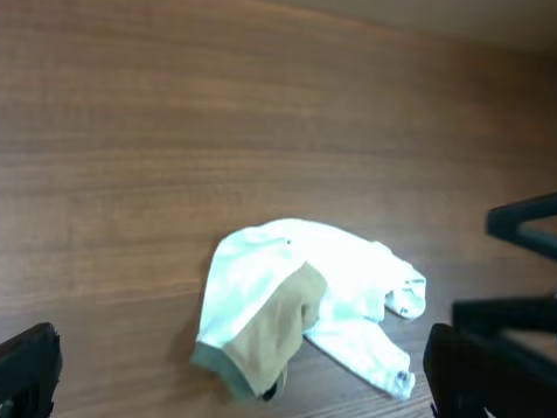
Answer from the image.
The lateral shift required before the jaws line up with the white garment near 374,281 is 14.6 cm right.
Projected onto the approach axis, the distance from the fingertips to the white garment near 374,281 comes to 27.9 cm.
